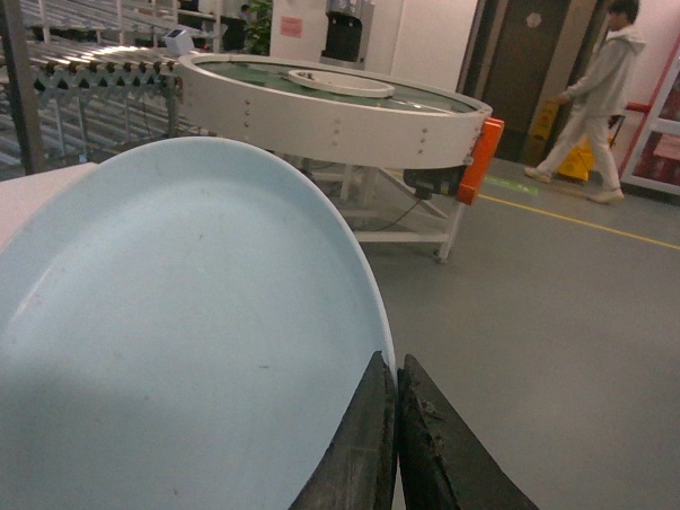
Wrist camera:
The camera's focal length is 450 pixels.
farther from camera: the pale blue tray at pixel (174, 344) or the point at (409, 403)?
The pale blue tray at pixel (174, 344), it's more distant.
